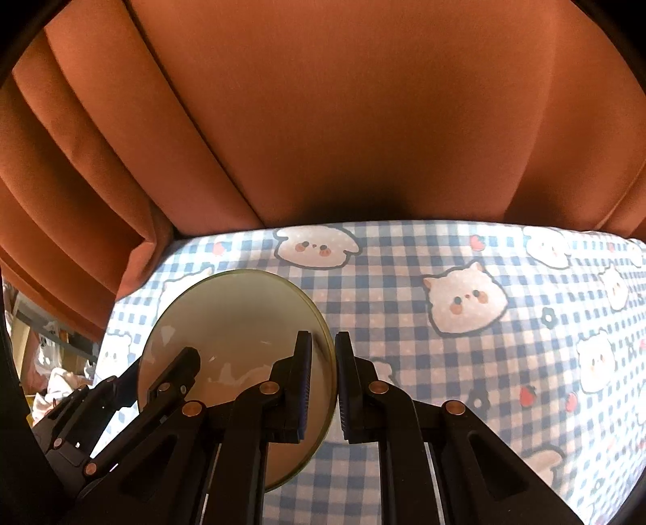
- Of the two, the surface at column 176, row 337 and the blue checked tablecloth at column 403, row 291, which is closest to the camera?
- The surface at column 176, row 337 is closest.
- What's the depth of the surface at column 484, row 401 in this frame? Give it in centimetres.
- The depth is 17.5 centimetres.
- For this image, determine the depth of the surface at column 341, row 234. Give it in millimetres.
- Estimated at 298 millimetres.
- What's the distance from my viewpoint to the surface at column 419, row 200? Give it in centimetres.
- It's roughly 27.1 centimetres from the lens.
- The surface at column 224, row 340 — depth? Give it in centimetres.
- Maybe 14.8 centimetres.
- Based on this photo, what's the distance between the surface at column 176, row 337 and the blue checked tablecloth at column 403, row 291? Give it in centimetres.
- Around 21.2 centimetres, point to point.
